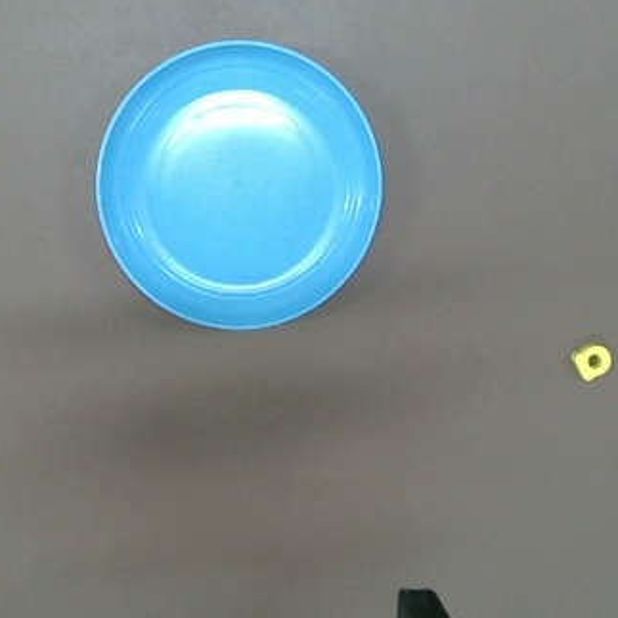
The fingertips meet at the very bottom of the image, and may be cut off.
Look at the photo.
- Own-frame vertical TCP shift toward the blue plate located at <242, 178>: Up.
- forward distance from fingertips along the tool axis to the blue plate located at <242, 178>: 37.9 centimeters.
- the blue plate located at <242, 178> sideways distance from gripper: 2.0 centimeters right.
